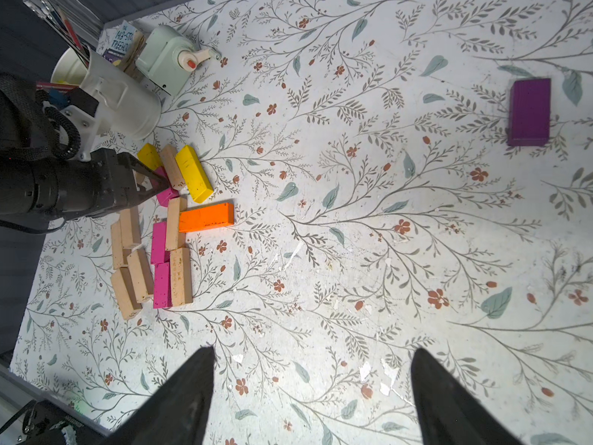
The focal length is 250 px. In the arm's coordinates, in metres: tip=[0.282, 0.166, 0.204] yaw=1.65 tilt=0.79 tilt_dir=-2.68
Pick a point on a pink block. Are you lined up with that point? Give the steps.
Pink block: at (162, 275)
Spot straight below the gripper: (377, 316)
Error right in the image: about -0.306 m
Error up in the image: about 0.041 m
Image right, in the arm's axes = (cos(yaw), sin(yaw)) = (cos(1.65), sin(1.65)) = (-0.079, 0.997)
Image up, in the arm's axes = (-sin(yaw), cos(yaw)) = (-0.997, -0.079)
Move = error right * image right + error up * image up = -0.306 * (-0.079, 0.997) + 0.041 * (-0.997, -0.079) = (-0.017, -0.308) m
Target = tip + move = (0.282, 0.166) + (-0.017, -0.308) = (0.265, -0.142) m
Distance to move = sqrt((-0.017)^2 + (-0.308)^2) = 0.308 m
Lined up (within 0.02 m)? 0.308 >= 0.02, so no
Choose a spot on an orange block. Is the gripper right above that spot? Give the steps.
Orange block: at (211, 216)
Spot straight below the gripper: (377, 316)
Error right in the image: about -0.222 m
Error up in the image: about 0.117 m
Image right, in the arm's axes = (cos(yaw), sin(yaw)) = (cos(1.65), sin(1.65)) = (-0.079, 0.997)
Image up, in the arm's axes = (-sin(yaw), cos(yaw)) = (-0.997, -0.079)
Move = error right * image right + error up * image up = -0.222 * (-0.079, 0.997) + 0.117 * (-0.997, -0.079) = (-0.099, -0.231) m
Target = tip + move = (0.282, 0.166) + (-0.099, -0.231) = (0.183, -0.065) m
Distance to move = sqrt((-0.099)^2 + (-0.231)^2) = 0.251 m
Lined up (within 0.02 m)? 0.251 >= 0.02, so no
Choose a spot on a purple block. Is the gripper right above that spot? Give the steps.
Purple block: at (530, 105)
Spot straight below the gripper: (377, 316)
Error right in the image: about 0.157 m
Error up in the image: about 0.189 m
Image right, in the arm's axes = (cos(yaw), sin(yaw)) = (cos(1.65), sin(1.65)) = (-0.079, 0.997)
Image up, in the arm's axes = (-sin(yaw), cos(yaw)) = (-0.997, -0.079)
Move = error right * image right + error up * image up = 0.157 * (-0.079, 0.997) + 0.189 * (-0.997, -0.079) = (-0.201, 0.142) m
Target = tip + move = (0.282, 0.166) + (-0.201, 0.142) = (0.081, 0.308) m
Distance to move = sqrt((-0.201)^2 + 0.142^2) = 0.246 m
Lined up (within 0.02 m)? 0.246 >= 0.02, so no
